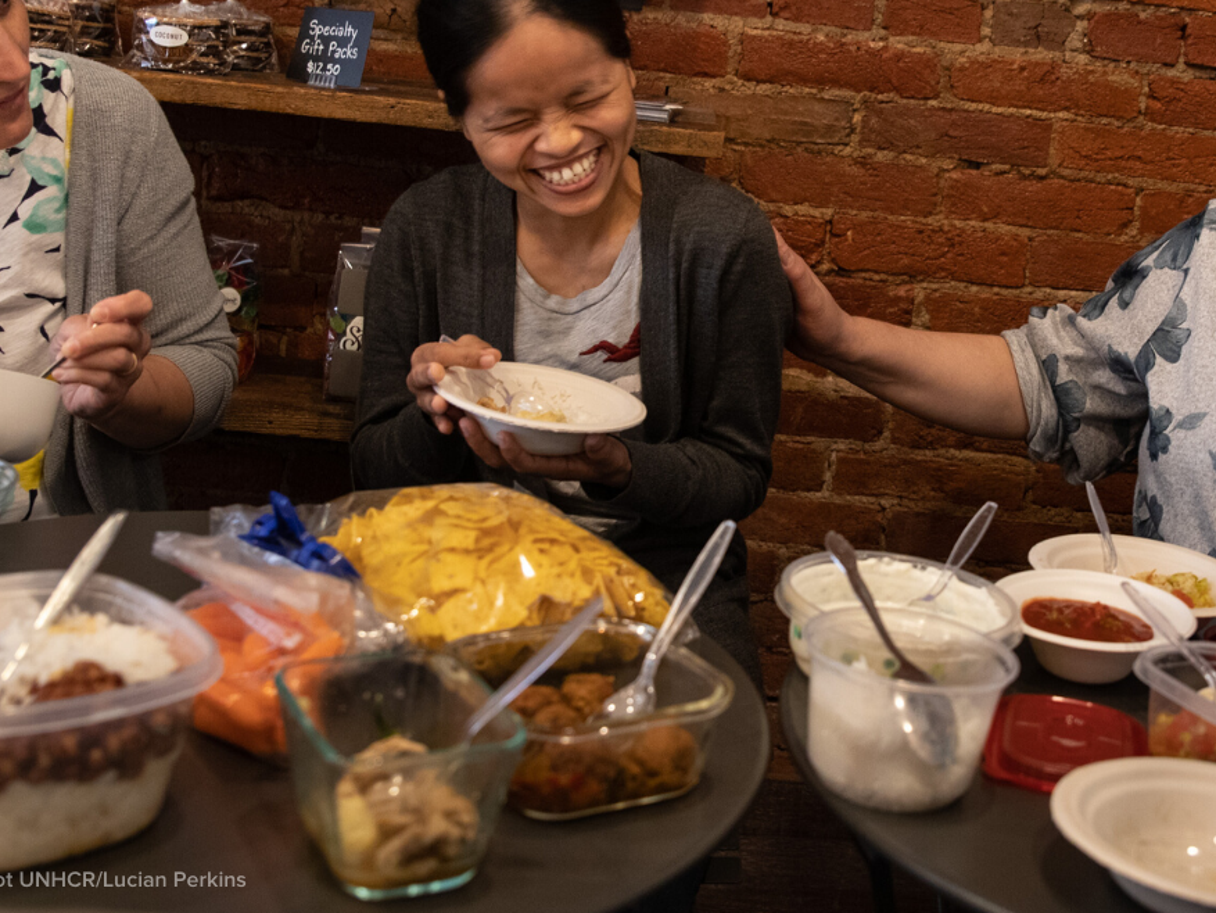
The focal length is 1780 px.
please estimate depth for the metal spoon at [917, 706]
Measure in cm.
101 centimetres
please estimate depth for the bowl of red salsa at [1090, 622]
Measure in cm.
122 centimetres
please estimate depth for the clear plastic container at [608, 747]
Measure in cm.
98 centimetres
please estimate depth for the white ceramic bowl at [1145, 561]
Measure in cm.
140 centimetres
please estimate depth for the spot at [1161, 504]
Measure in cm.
166 centimetres
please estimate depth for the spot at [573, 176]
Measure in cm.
158 centimetres
